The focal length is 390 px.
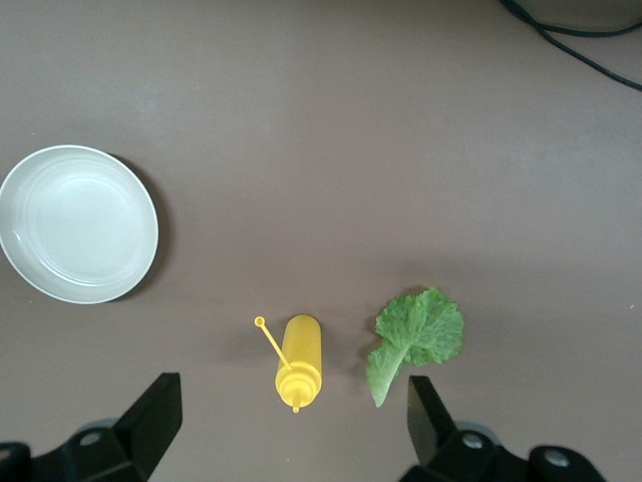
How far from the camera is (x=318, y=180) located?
1.622 ft

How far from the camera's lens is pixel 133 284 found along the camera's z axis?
1.614 ft

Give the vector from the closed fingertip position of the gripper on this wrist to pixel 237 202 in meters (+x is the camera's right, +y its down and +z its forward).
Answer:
(-0.100, -0.111, 0.334)

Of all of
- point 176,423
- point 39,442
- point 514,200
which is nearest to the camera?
point 176,423

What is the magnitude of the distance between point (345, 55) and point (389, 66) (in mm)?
55

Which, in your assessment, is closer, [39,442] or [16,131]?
[16,131]

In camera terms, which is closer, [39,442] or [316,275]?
[316,275]

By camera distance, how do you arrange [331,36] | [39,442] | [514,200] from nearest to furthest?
[331,36] < [514,200] < [39,442]

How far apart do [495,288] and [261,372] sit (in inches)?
13.42

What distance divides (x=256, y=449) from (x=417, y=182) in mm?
442

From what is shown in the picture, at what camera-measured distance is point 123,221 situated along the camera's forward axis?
1.623 ft

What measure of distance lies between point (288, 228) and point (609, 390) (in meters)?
0.51

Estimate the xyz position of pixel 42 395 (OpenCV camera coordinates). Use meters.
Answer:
(-0.396, 0.215, 0.542)

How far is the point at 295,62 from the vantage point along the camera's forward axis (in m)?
0.47

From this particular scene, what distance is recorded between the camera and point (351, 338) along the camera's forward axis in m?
0.53

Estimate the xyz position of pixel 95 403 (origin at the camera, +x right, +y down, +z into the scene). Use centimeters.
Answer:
(-32.3, 22.8, 54.5)

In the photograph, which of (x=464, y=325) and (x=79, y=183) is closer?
(x=79, y=183)

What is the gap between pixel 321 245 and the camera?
1.673 ft

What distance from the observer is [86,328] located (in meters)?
0.53

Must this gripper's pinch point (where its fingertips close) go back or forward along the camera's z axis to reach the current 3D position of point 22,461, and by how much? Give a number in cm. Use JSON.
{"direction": "back", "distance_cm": 6.5}

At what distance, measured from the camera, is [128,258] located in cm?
50.2

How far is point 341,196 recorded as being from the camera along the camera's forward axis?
49.9 centimetres

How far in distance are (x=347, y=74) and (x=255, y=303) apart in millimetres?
316

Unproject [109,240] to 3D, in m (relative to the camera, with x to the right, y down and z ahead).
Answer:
(-0.276, -0.003, 0.499)

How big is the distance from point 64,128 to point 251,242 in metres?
0.27

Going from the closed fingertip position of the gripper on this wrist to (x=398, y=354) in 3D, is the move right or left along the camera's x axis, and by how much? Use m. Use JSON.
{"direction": "right", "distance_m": 0.110}

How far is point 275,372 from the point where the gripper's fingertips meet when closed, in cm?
40.0
